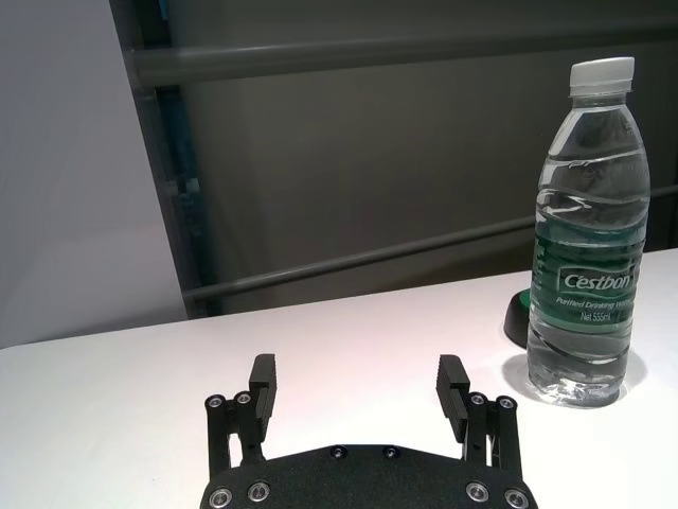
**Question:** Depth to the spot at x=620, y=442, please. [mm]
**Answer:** 257 millimeters.

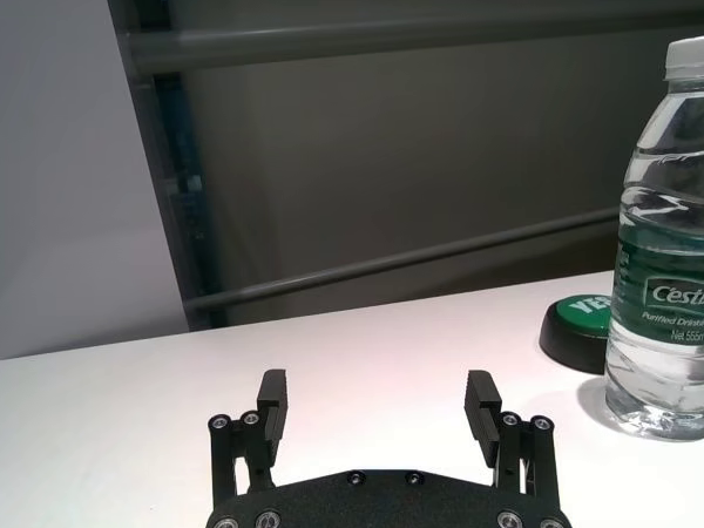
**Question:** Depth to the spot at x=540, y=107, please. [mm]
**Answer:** 934 millimeters.

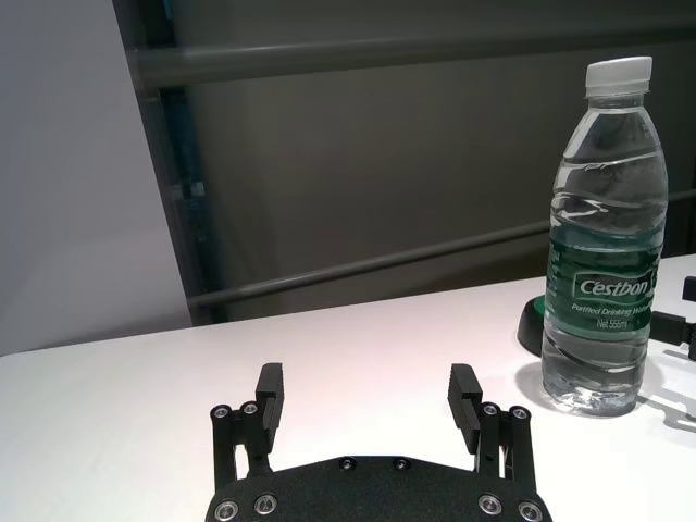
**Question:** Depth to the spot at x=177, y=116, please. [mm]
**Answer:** 779 millimeters.

